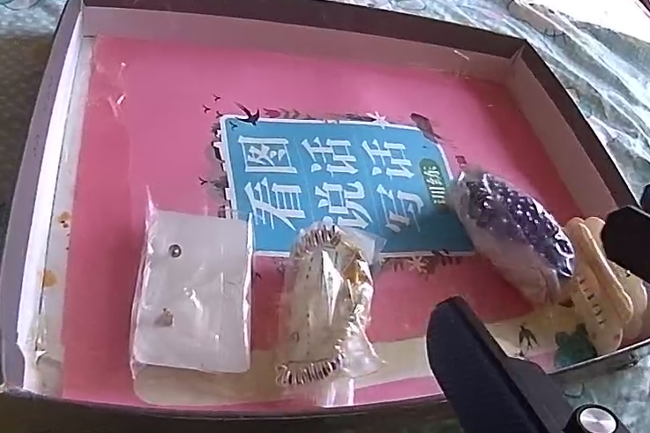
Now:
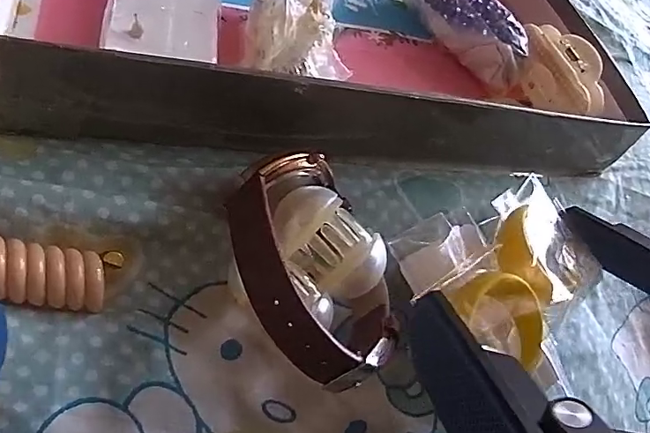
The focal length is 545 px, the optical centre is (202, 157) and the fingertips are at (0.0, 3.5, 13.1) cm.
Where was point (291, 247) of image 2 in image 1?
out of view
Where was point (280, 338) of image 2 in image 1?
out of view
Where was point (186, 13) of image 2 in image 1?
[217, 288]
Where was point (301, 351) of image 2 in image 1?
out of view
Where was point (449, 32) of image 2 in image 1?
[494, 247]
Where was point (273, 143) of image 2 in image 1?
out of view
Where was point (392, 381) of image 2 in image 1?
out of view
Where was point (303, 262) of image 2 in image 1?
out of view
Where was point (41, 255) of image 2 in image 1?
out of view
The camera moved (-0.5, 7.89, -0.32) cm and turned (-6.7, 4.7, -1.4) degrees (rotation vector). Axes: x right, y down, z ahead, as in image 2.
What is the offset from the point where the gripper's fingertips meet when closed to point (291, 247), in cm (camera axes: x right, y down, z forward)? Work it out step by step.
In image 1: out of view, so can't triangulate
Depth by eye ≈ 14.9 cm
Right of the camera = (x - centre x) * depth / focal length = (291 - 202) * 14.9 / 545 = 2.4 cm
Down from the camera = (y - centre y) * depth / focal length = (247 - 157) * 14.9 / 545 = 2.5 cm
From the fingertips = (right, down, depth) - fingertips = (2.4, 2.5, 14.9) - (0.0, 3.5, 13.1) = (2.4, -1.0, 1.8) cm
Between the fingers? no
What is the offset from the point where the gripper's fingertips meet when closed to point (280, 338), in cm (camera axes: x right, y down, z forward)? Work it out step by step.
In image 1: out of view, so can't triangulate
Depth by eye ≈ 13.2 cm
Right of the camera ≈ 2.0 cm
Down from the camera ≈ 4.6 cm
From the fingertips = (right, down, depth) - fingertips = (2.0, 4.6, 13.2) - (0.0, 3.5, 13.1) = (2.0, 1.1, 0.1) cm
Between the fingers? maybe
